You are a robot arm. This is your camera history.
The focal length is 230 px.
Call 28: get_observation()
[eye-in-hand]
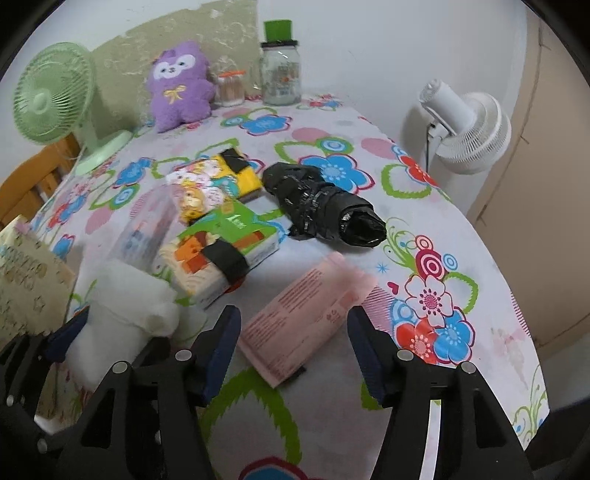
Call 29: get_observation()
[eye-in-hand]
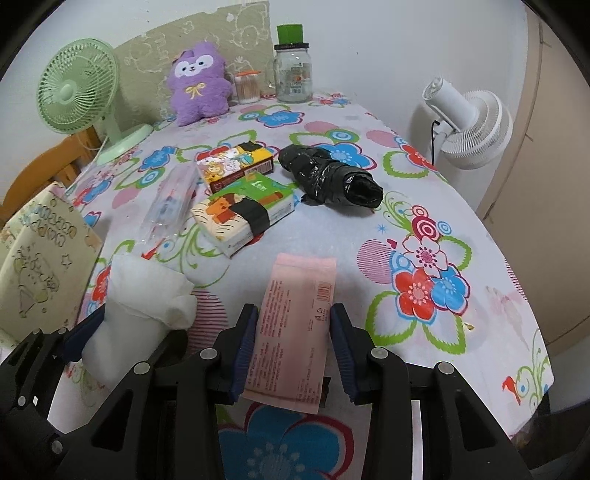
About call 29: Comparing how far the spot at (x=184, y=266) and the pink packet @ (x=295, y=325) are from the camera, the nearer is the pink packet @ (x=295, y=325).
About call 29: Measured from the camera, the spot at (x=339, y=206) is 196mm away.
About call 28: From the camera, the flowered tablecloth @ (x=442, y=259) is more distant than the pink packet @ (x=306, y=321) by 28mm.
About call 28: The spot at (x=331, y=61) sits 416mm from the camera.
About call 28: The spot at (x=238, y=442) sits 90mm from the camera.
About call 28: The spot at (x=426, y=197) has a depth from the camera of 203mm.
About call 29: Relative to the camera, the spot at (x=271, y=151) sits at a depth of 269mm.
